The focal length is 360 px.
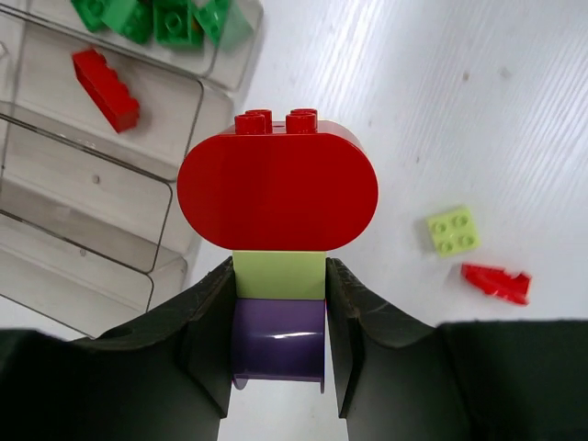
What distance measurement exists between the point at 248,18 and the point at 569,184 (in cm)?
28.3

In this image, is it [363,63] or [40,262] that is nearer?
[363,63]

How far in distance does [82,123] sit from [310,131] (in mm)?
323

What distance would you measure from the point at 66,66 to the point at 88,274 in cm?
20.4

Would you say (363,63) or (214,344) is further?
(363,63)

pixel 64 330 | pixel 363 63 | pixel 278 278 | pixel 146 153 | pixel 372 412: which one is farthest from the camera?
pixel 64 330

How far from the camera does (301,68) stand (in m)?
0.30

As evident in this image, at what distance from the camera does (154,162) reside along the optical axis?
335 millimetres

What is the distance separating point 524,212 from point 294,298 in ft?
0.79

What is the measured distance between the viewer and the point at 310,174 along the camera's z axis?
107mm

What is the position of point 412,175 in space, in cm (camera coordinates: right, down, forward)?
(9.4, -4.1, 29.3)

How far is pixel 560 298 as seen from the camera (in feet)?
0.94

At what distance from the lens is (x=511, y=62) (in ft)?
0.87

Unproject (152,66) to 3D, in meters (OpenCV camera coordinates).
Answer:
(-0.129, -0.142, 0.318)

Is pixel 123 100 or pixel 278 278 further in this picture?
pixel 123 100

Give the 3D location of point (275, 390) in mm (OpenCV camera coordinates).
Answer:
(-21, 163, 352)

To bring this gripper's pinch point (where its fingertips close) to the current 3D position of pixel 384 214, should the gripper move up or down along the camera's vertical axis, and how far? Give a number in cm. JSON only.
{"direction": "up", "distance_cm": 2.5}

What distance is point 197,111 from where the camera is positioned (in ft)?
1.04

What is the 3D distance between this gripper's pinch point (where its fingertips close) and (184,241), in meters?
0.22

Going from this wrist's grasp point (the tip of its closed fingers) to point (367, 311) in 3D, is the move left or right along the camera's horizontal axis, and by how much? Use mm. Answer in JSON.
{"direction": "right", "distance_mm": 23}

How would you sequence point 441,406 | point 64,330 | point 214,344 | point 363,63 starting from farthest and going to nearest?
point 64,330, point 363,63, point 214,344, point 441,406

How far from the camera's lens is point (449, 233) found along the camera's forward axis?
277 millimetres

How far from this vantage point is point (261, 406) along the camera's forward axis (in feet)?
1.18

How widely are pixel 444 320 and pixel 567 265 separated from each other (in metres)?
0.10

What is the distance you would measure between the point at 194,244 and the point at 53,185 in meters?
0.16

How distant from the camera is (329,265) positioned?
13.0 centimetres

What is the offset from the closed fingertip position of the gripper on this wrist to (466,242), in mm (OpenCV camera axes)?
(136, -4, 126)
